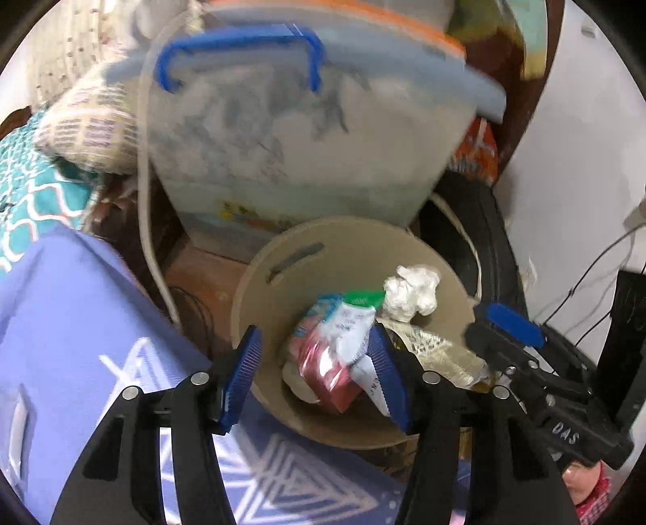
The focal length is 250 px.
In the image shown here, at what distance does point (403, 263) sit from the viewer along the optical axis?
0.257 meters

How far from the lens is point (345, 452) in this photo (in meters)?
0.135

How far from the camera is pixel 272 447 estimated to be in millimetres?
117

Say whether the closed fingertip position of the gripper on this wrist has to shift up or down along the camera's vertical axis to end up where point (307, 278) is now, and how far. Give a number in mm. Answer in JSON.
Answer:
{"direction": "up", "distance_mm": 28}

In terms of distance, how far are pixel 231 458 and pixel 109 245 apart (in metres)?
0.315

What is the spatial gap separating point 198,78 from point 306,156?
143 millimetres

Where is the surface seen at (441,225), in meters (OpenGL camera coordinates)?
(0.310, 0.114, -0.555)

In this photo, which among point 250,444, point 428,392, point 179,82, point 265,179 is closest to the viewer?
point 428,392

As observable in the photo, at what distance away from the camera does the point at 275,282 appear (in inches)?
9.70

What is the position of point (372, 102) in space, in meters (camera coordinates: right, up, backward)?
(0.047, 0.144, -0.173)

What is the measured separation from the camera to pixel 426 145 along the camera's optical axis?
206 mm

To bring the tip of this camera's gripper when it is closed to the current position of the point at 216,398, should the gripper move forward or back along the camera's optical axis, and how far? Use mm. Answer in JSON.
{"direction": "back", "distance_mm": 62}

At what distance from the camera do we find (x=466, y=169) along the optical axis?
780mm

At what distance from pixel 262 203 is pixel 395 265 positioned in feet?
0.586

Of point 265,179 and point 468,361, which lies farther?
point 265,179

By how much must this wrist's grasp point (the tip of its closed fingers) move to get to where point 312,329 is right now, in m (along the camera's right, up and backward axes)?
(-0.004, -0.020, -0.100)

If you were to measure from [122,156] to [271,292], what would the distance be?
32.3 centimetres

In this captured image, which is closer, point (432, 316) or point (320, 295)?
point (432, 316)

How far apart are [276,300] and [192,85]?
0.240 m

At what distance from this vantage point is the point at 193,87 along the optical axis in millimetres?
172

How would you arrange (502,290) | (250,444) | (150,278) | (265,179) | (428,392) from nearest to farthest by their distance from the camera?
(428,392), (250,444), (265,179), (150,278), (502,290)

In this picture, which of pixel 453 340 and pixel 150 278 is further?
pixel 150 278

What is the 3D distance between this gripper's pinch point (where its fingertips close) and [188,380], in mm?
74

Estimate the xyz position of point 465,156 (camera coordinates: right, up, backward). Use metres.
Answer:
(0.567, 0.440, -0.747)

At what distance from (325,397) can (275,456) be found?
82 mm

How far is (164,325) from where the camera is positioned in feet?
0.619

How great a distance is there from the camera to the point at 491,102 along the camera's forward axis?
0.147 meters
